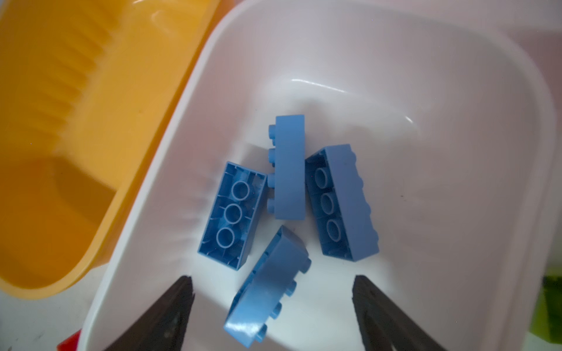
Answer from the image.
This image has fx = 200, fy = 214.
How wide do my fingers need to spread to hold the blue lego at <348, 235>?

35 millimetres

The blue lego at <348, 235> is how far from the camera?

112 millimetres

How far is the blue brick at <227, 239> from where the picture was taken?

139 millimetres

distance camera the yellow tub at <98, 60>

200 millimetres

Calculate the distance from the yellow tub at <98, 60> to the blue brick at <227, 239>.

217 millimetres

